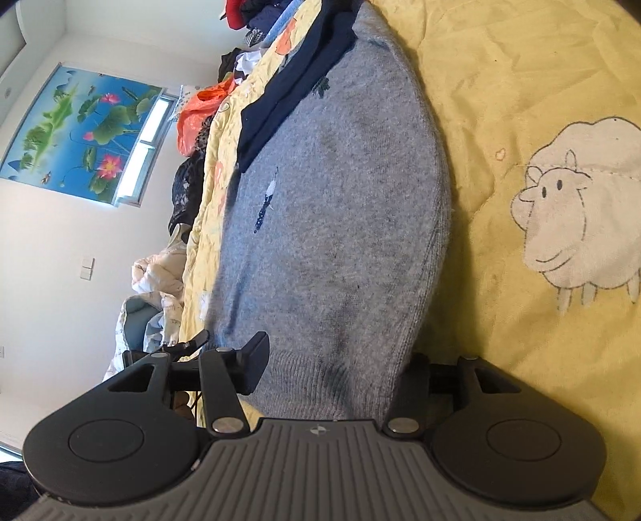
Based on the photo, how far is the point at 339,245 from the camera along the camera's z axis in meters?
0.19

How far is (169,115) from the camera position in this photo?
217.4 centimetres

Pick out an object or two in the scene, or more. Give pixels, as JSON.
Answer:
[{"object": "window", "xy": [146, 138]}]

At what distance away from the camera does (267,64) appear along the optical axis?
1.826ft

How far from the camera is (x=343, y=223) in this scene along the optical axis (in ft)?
0.65

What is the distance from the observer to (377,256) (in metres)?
0.15

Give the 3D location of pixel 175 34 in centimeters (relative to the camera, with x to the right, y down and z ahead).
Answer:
(-134.2, -222.8, 193.5)

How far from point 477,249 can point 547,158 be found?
0.05 metres

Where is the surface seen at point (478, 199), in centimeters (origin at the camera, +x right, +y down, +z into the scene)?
(7.0, -3.0, 11.4)

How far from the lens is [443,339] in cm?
11.6

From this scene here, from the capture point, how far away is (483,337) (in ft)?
0.34

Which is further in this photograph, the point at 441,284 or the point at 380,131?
the point at 380,131

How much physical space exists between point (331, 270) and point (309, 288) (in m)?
0.02

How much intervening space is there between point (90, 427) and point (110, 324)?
7.809 feet

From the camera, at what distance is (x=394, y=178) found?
6.34 inches

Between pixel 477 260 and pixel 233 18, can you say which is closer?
pixel 477 260

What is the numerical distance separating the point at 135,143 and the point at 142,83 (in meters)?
0.68

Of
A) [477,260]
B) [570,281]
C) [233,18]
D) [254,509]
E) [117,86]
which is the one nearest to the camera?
[254,509]
